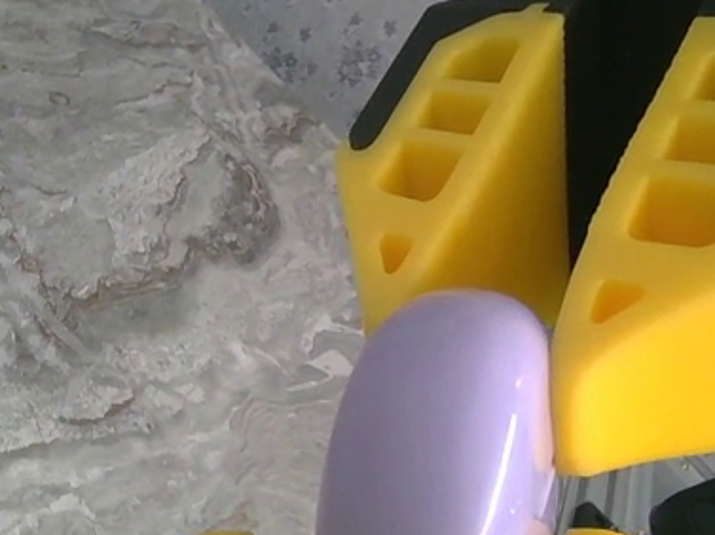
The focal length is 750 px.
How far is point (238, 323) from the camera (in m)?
0.443
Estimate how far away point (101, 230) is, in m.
0.415
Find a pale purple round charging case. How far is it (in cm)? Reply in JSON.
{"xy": [437, 509], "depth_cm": 7.1}
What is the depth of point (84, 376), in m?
0.353
